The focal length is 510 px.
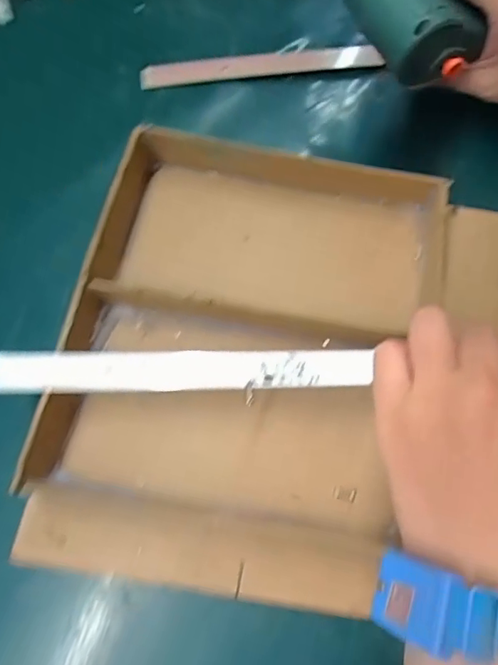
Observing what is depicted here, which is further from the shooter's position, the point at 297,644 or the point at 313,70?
the point at 313,70

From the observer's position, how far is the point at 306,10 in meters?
0.396

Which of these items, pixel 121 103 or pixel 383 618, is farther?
pixel 121 103

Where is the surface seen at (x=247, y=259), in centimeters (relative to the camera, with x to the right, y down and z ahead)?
(0.1, -5.0, 34.2)

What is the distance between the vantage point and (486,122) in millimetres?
354

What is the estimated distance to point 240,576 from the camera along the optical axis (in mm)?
279

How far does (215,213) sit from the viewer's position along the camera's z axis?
34.3 centimetres

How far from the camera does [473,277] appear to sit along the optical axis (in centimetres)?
32.4

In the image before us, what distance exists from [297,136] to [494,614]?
336mm

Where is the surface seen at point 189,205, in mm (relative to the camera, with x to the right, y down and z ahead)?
(-38, -86, 346)

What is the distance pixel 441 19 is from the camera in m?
0.250

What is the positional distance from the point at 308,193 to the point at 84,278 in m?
0.151

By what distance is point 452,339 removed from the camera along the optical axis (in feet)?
0.711

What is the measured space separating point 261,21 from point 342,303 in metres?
0.243

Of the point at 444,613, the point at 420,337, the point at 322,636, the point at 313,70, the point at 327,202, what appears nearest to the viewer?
the point at 444,613

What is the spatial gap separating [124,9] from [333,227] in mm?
255

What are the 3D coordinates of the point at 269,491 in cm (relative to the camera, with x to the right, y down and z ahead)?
(1.3, 8.7, 28.7)

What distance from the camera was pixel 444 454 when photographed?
0.194 m

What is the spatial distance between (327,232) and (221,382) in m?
0.131

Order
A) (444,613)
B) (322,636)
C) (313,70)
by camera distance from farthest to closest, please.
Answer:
(313,70), (322,636), (444,613)

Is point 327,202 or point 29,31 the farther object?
point 29,31

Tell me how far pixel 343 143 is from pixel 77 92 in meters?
0.208

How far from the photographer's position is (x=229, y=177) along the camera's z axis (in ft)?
1.123
